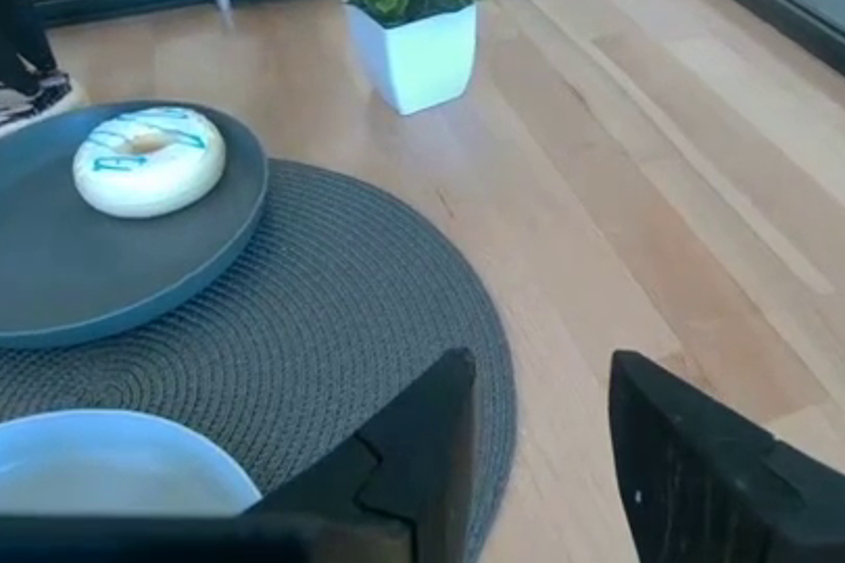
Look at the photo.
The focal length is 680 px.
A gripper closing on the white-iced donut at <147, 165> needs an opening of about 8.1 cm.
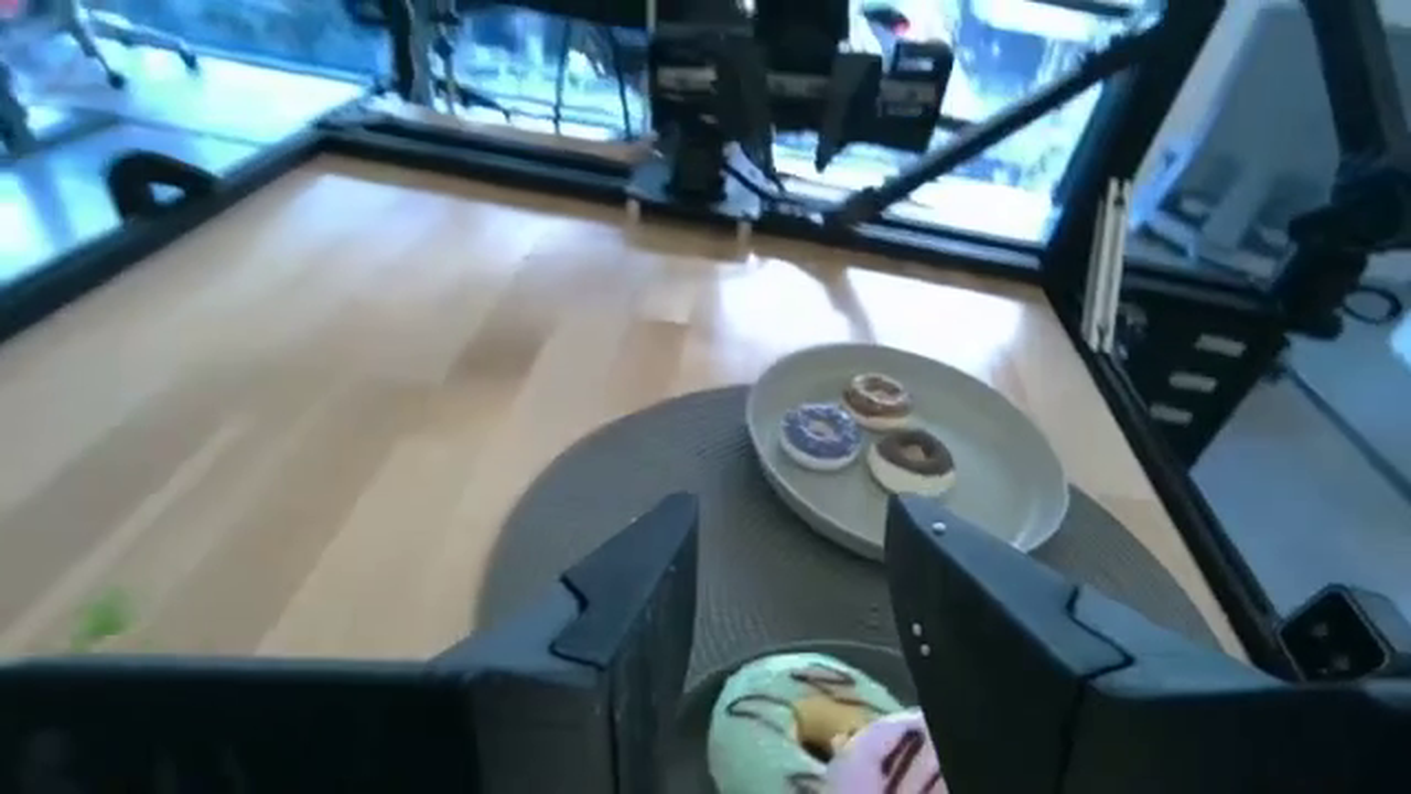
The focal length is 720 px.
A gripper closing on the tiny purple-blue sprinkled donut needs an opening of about 5.0 cm.
